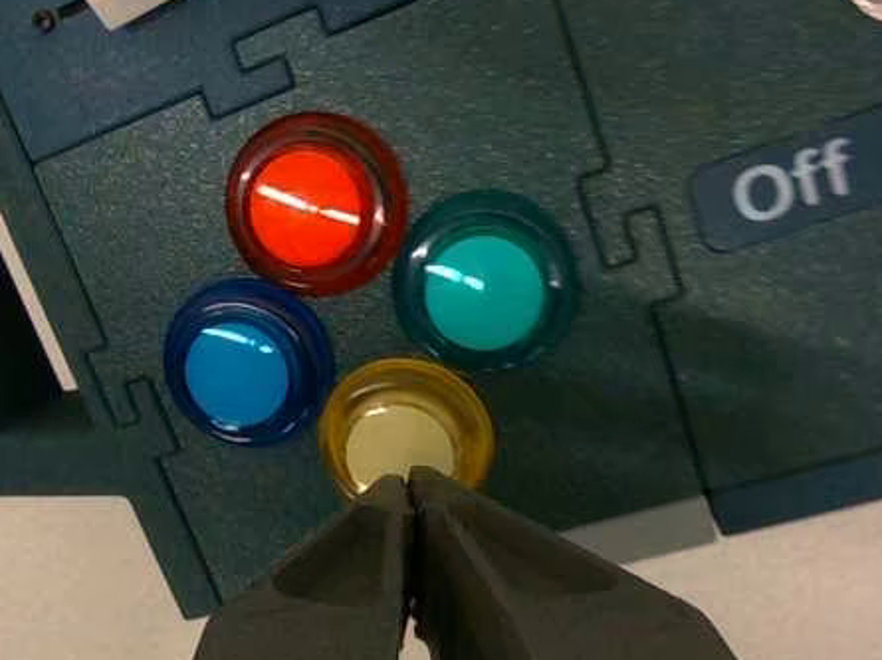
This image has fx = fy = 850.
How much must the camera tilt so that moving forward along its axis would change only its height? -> about 15°
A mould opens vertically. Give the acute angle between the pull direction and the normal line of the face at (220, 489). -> about 0°
